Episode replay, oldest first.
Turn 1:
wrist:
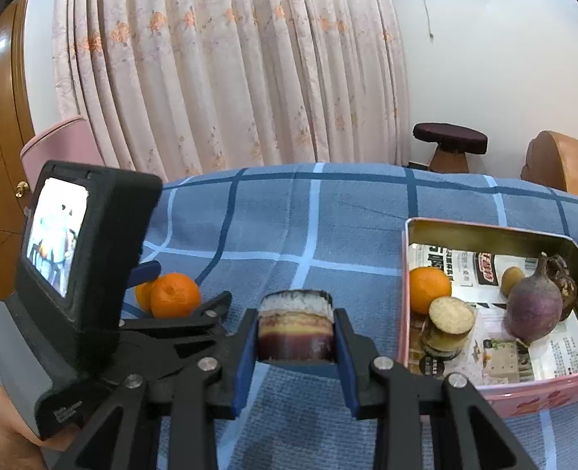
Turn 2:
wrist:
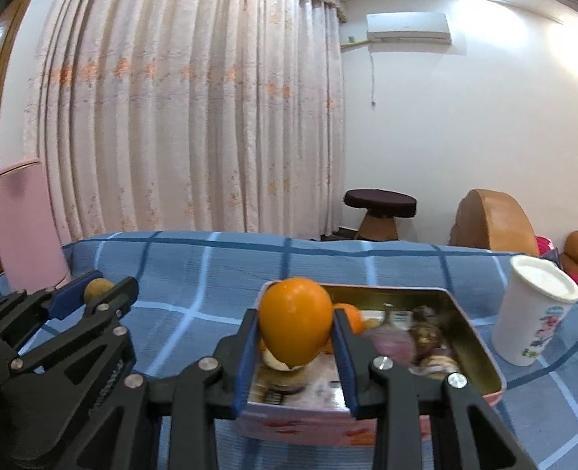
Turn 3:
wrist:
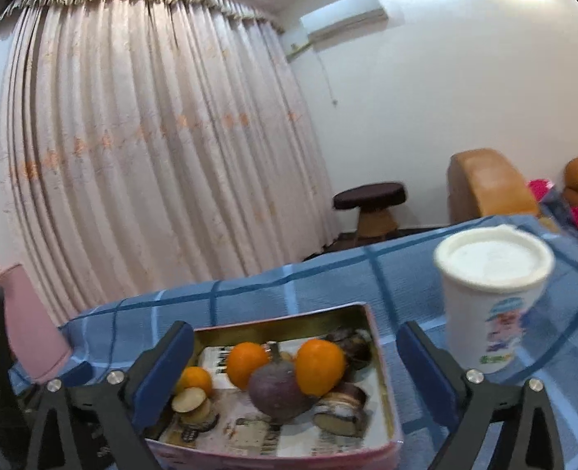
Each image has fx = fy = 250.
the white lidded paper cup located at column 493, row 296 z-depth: 11.2 cm.
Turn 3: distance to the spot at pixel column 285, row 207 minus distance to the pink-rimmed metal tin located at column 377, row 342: 184.8 cm.
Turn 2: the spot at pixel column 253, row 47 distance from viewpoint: 121.4 cm.
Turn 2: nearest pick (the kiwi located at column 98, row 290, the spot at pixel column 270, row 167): The kiwi located at column 98, row 290.
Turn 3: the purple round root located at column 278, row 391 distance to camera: 15.2 cm.
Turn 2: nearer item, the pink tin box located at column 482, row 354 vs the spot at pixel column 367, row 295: The pink tin box located at column 482, row 354.
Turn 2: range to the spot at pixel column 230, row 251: 31.9 cm.
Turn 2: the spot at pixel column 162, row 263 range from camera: 31.8 cm.
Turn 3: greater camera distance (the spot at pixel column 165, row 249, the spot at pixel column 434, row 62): The spot at pixel column 434, row 62.
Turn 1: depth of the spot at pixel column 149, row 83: 75.0 cm.
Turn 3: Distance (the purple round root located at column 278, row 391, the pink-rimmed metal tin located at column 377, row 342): 8.0 cm.
